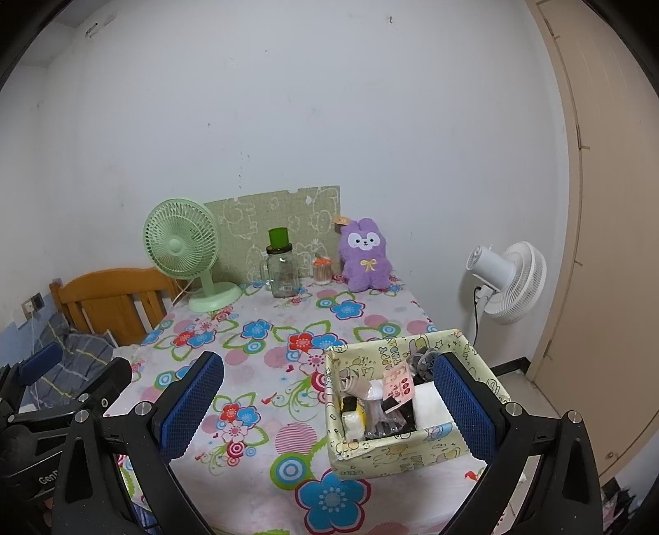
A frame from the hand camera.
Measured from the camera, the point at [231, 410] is 34.9 cm away.
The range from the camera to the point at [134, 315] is 83.9 cm.
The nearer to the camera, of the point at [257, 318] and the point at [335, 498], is the point at [335, 498].
